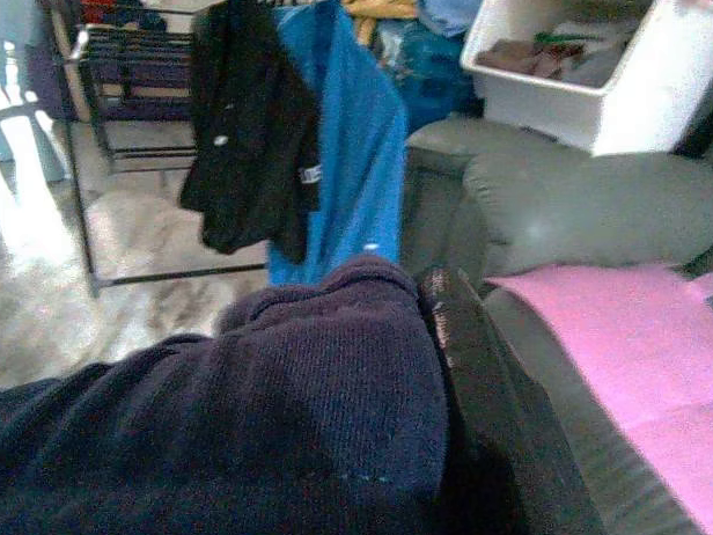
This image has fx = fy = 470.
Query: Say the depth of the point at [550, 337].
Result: 665 millimeters
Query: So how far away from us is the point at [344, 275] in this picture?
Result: 96 millimeters
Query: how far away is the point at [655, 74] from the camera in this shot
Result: 852 millimeters
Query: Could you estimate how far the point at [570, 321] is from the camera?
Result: 667 millimeters
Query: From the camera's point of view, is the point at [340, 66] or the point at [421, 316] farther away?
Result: the point at [340, 66]
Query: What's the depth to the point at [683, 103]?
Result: 982 millimeters
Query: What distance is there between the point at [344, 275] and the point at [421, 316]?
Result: 24 millimeters
